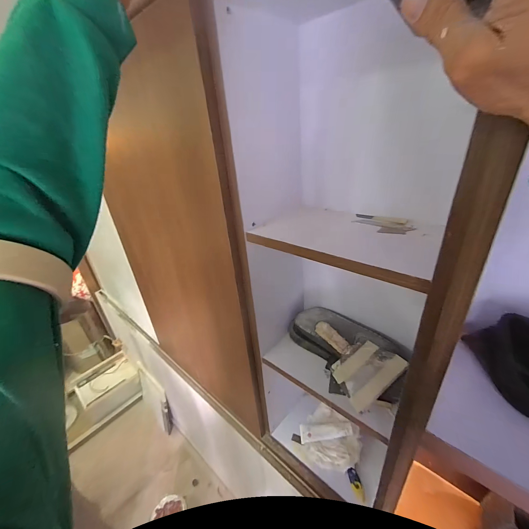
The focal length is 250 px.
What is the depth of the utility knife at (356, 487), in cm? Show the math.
Edges: (350, 467), (362, 502)
Real size across the view ≈ 10.3 cm
Size in pixels = √((362 - 350)² + (502 - 467)²) = 37 px
Distance from the camera = focal length × real size / size in pixels = 250 × 10.3 / 37 = 69.6 cm
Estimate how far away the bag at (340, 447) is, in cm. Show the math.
Edges: (305, 422), (359, 459)
Real size across the view ≈ 20.7 cm
Size in pixels = √((359 - 305)² + (459 - 422)²) = 65 px
Distance from the camera = focal length × real size / size in pixels = 250 × 20.7 / 65 = 79.6 cm
